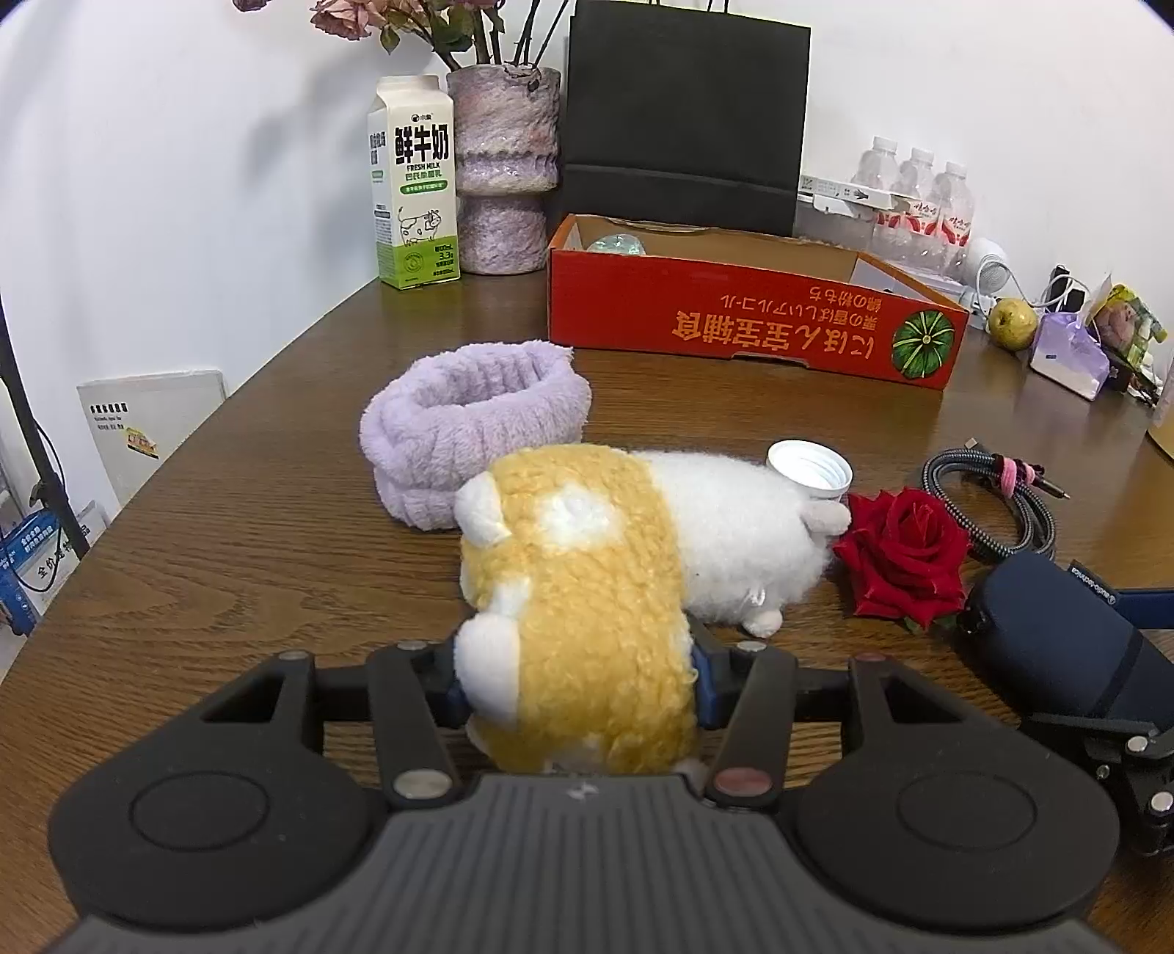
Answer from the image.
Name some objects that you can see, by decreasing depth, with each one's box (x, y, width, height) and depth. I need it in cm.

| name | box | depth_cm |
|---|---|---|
| clear plastic bottle | [873, 148, 65, 118] | 57.4 |
| clear plastic bottle | [926, 162, 49, 112] | 56.3 |
| clear plastic bottle | [851, 136, 48, 112] | 54.6 |
| pink ceramic vase | [448, 65, 113, 209] | 46.9 |
| black paper bag | [560, 0, 250, 236] | 46.6 |
| white bottle cap | [377, 75, 63, 15] | 43.4 |
| milk carton | [368, 76, 91, 213] | 42.4 |
| red cardboard box | [548, 215, 418, 175] | 34.6 |
| white bottle cap | [768, 440, 85, 60] | 23.0 |
| braided black cable | [922, 448, 135, 114] | 21.8 |
| purple fluffy headband | [360, 341, 231, 189] | 17.8 |
| red rose | [833, 489, 136, 140] | 16.8 |
| white plush toy | [455, 444, 395, 329] | 12.1 |

